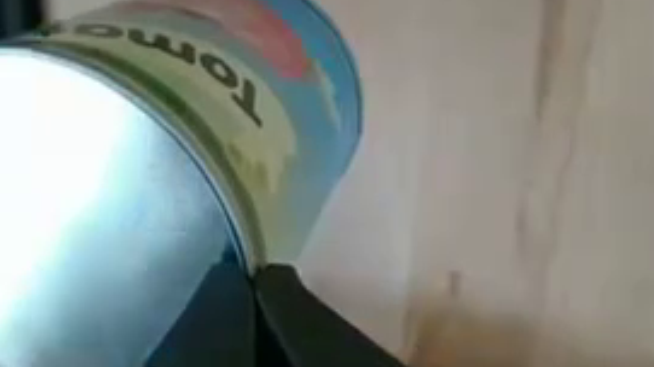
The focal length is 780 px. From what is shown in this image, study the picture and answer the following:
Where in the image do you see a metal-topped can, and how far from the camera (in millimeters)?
(114,201), 118 millimeters

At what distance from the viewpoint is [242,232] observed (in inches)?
3.92

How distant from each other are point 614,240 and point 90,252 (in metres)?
0.215

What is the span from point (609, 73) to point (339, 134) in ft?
0.505

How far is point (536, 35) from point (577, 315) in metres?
0.104

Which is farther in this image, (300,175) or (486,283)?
(486,283)

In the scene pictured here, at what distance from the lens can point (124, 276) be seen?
0.400ft

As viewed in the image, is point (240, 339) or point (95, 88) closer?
point (240, 339)

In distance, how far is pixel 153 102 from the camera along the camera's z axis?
0.321 feet

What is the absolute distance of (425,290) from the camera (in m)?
0.304

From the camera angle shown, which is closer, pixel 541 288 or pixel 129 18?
pixel 129 18

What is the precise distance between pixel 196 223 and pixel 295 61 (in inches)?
1.39

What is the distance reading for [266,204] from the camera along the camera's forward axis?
0.108 metres

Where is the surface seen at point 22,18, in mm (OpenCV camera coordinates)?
(-114, -62, 274)

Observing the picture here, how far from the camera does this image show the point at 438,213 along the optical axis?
0.292 metres

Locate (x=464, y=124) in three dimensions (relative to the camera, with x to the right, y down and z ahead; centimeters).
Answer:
(4.5, -2.1, 27.9)

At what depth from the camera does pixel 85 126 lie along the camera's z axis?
114 millimetres

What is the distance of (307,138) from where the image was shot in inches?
5.02
